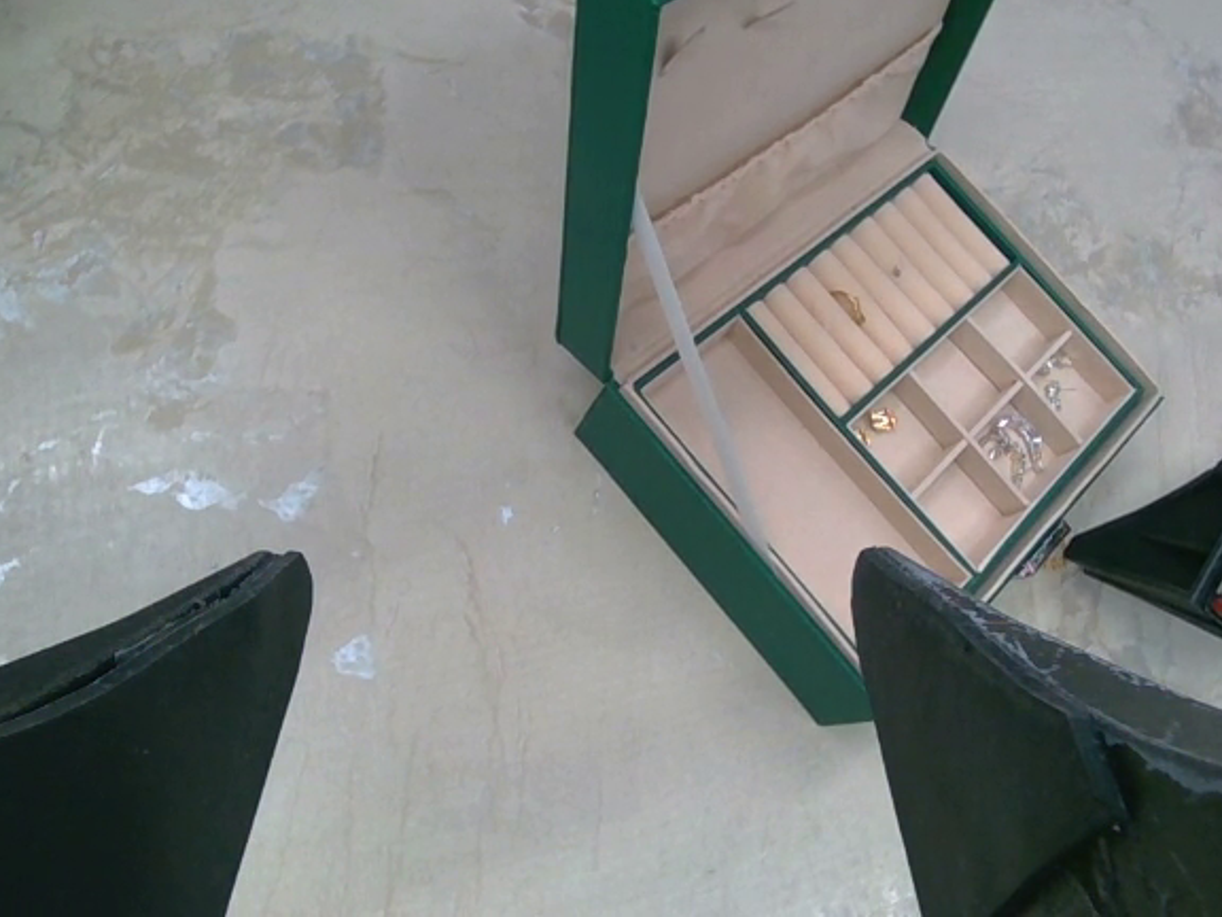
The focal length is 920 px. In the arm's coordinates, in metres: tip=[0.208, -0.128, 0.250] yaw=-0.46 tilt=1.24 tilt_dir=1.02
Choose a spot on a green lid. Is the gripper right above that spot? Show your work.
Green lid: pixel (794, 20)
Where the gripper would land: (451, 707)
Offset right in the image ≈ 0.089 m
Offset up in the image ≈ 0.216 m
Image right, in the arm's axes = (cos(yaw), sin(yaw)) = (cos(-0.46), sin(-0.46)) = (0.896, -0.444)
Image up, in the arm's axes = (-sin(yaw), cos(yaw)) = (0.444, 0.896)
Move = offset right × image right + offset up × image up = 0.089 × (0.896, -0.444) + 0.216 × (0.444, 0.896) = (0.176, 0.154) m
New position = tip + move = (0.208, -0.128) + (0.176, 0.154) = (0.384, 0.026) m
Length of the move = √(0.176² + 0.154²) = 0.234 m
Lined up (within 0.02 m)? 0.234 ≥ 0.02, so no
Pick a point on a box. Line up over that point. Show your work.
Box: pixel (919, 398)
Where the gripper would land: (451, 707)
Offset right in the image ≈ 0.196 m
Offset up in the image ≈ 0.134 m
Image right, in the arm's axes = (cos(yaw), sin(yaw)) = (cos(-0.46), sin(-0.46)) = (0.896, -0.444)
Image up, in the arm's axes = (-sin(yaw), cos(yaw)) = (0.444, 0.896)
Move = offset right × image right + offset up × image up = 0.196 × (0.896, -0.444) + 0.134 × (0.444, 0.896) = (0.235, 0.033) m
New position = tip + move = (0.208, -0.128) + (0.235, 0.033) = (0.443, -0.095) m
Length of the move = √(0.235² + 0.033²) = 0.237 m
Lined up before moving (within 0.02 m)? 0.237 ≥ 0.02, so no
